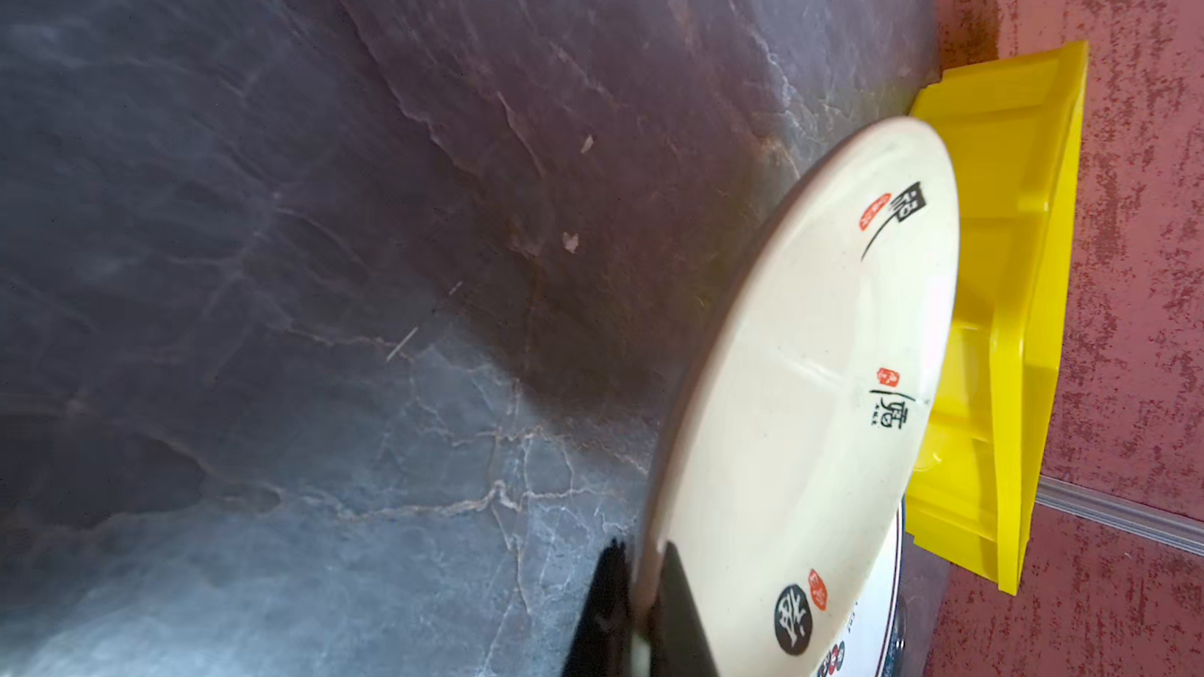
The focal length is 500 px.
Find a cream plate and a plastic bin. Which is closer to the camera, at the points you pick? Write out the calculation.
Cream plate: pixel (792, 437), depth ≈ 14.4 cm
Plastic bin: pixel (1002, 110), depth ≈ 31.8 cm
Depths: 14.4 < 31.8
Closer: cream plate
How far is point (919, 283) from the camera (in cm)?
16.5
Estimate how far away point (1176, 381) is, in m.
0.562
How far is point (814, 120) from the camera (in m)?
0.269
